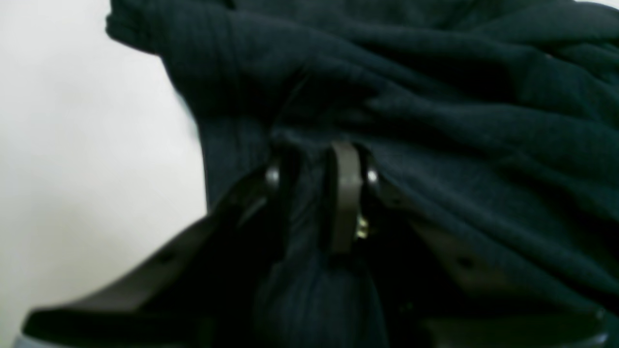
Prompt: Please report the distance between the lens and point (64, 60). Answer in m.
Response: It's 0.128 m away.

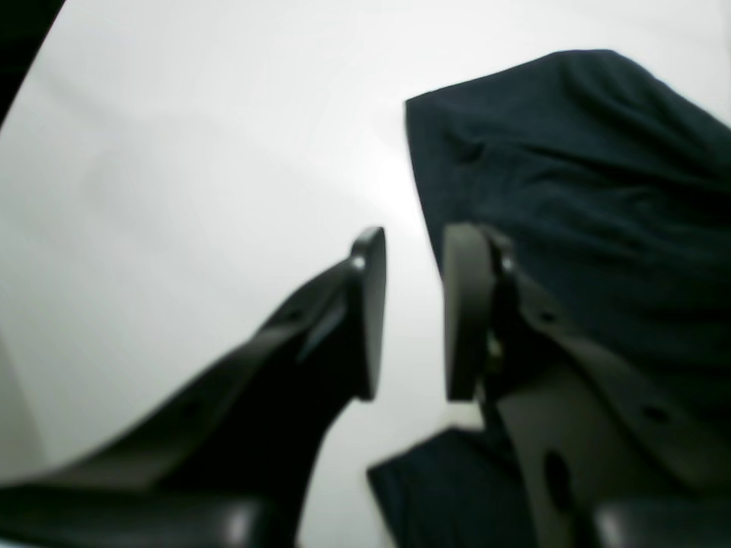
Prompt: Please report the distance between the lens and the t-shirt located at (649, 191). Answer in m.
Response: It's 0.237 m away.

